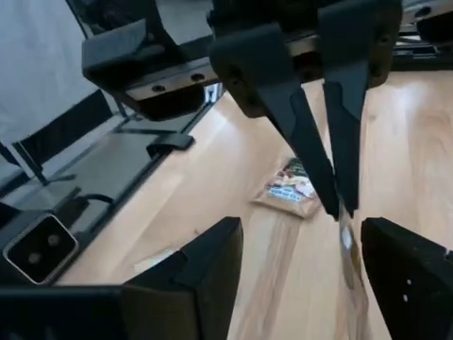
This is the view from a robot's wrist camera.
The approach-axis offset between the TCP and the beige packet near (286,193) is 17cm.
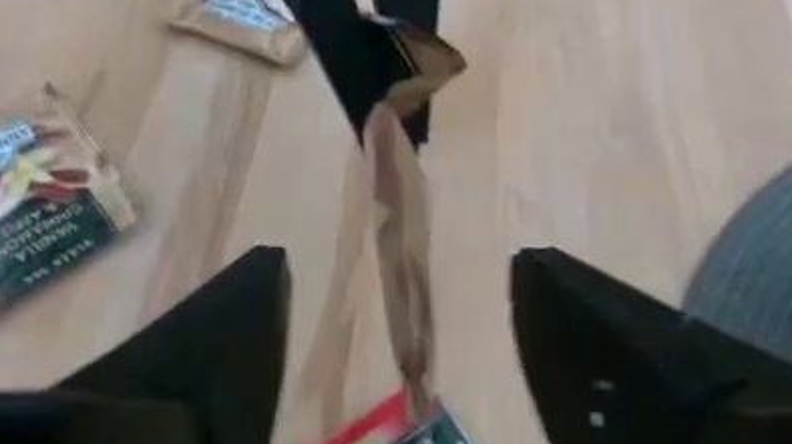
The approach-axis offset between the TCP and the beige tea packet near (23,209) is 11cm.
